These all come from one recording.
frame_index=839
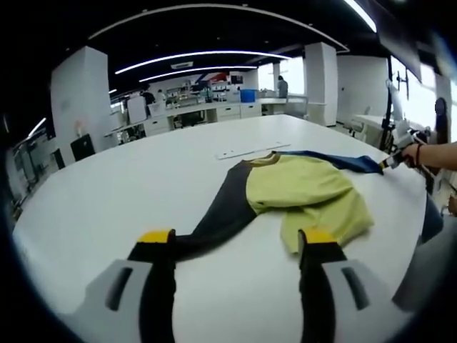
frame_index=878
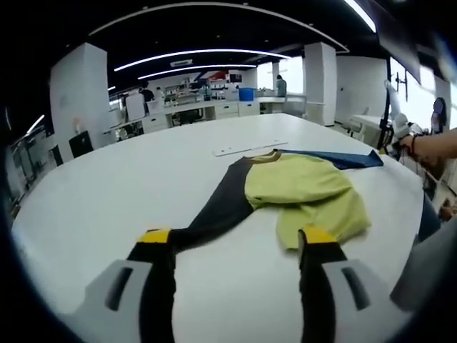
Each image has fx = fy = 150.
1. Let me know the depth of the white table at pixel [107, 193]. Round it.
around 34 cm
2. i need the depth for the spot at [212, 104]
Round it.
around 230 cm
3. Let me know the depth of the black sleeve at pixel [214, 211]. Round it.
around 27 cm
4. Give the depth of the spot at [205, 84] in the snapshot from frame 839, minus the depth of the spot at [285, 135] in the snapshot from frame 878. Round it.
481 cm
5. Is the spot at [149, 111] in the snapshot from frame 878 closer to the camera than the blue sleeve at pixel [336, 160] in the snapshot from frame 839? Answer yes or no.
no
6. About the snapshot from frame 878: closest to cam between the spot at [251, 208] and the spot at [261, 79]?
the spot at [251, 208]
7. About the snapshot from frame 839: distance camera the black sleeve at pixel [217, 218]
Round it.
around 26 cm
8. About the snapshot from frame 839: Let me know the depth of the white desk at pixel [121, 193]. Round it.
around 36 cm
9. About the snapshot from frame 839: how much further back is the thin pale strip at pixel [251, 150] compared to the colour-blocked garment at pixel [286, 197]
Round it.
around 27 cm
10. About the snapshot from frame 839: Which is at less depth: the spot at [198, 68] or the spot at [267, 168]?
the spot at [267, 168]
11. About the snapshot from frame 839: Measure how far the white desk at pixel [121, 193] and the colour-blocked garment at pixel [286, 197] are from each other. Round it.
around 45 cm
